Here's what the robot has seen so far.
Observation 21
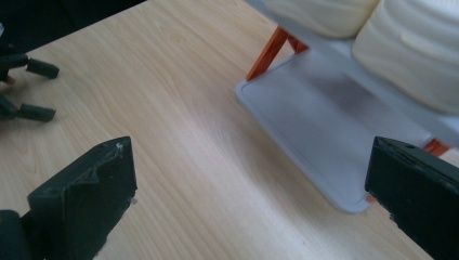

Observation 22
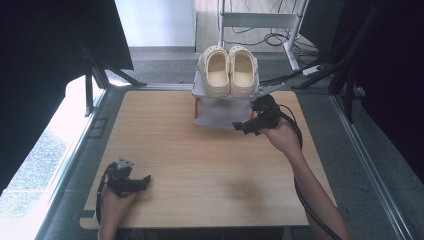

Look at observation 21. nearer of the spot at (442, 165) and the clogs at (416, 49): The spot at (442, 165).
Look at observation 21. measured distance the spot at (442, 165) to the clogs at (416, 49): 0.098 m.
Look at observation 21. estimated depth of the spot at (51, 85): 0.399 m.
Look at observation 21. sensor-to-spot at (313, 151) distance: 0.320 m.
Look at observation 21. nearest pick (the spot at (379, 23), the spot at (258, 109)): The spot at (379, 23).
